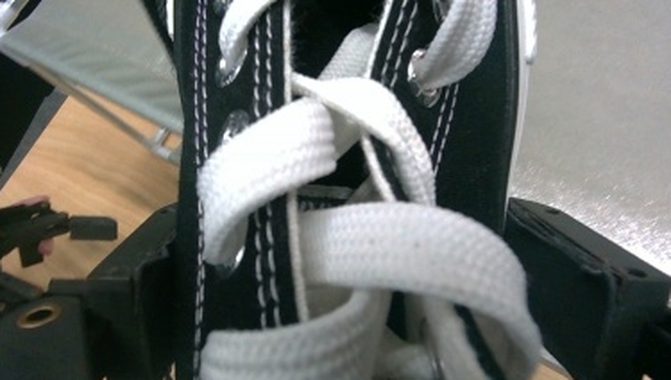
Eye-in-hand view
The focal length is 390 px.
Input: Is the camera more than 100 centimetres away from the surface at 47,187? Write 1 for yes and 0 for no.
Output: 0
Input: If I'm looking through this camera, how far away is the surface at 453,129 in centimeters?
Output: 7.5 centimetres
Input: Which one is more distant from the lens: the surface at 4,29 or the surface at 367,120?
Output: the surface at 4,29
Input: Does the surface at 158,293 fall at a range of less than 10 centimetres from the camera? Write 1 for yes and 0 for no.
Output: 1
